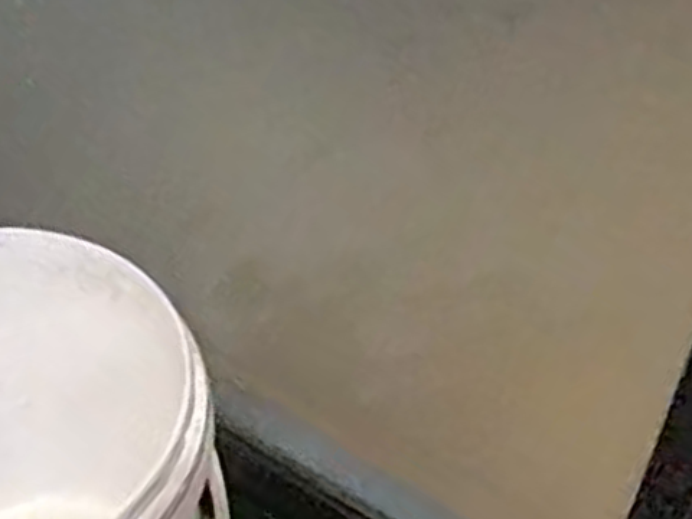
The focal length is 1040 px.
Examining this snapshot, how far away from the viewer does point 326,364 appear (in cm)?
74.6

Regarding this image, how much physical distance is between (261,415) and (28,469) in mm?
227

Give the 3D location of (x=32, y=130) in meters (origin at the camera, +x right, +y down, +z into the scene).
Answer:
(-0.270, -0.112, 0.886)

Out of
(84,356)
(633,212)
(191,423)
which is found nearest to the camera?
(191,423)

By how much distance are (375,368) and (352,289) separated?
5.9 centimetres

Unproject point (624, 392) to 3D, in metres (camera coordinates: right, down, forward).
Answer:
(0.188, 0.091, 0.726)

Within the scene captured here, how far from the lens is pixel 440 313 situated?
735mm

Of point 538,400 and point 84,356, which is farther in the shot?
point 84,356

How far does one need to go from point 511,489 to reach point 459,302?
0.146 metres

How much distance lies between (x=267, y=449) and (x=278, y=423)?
23 millimetres

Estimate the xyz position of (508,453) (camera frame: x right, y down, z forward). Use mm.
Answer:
(116, 139, 755)

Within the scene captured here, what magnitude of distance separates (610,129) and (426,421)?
23.6 cm

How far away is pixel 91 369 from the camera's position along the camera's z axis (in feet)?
2.749

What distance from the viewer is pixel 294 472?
76.9cm

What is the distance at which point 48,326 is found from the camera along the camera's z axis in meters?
0.776

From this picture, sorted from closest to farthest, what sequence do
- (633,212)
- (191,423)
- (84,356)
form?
(191,423)
(633,212)
(84,356)

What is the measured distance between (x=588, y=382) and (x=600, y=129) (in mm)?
172

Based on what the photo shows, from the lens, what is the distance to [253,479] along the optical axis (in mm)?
770

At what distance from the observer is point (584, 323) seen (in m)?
0.728

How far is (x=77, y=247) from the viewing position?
74.5 centimetres

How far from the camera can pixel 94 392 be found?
2.801 ft

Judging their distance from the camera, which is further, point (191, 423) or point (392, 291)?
point (392, 291)

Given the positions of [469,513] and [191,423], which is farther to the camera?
[469,513]
